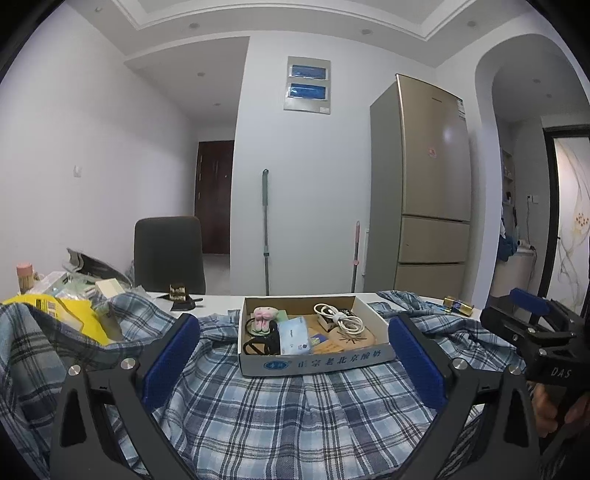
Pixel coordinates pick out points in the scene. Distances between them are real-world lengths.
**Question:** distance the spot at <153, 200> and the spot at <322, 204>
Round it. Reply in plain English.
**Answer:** They're about 220 cm apart.

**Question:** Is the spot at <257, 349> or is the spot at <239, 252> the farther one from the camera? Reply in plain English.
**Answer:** The spot at <239, 252>, it's more distant.

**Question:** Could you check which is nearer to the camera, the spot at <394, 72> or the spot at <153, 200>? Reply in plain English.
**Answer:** The closer one is the spot at <394, 72>.

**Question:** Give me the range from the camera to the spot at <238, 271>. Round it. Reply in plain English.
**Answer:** The camera is 152 cm from the spot at <238, 271>.

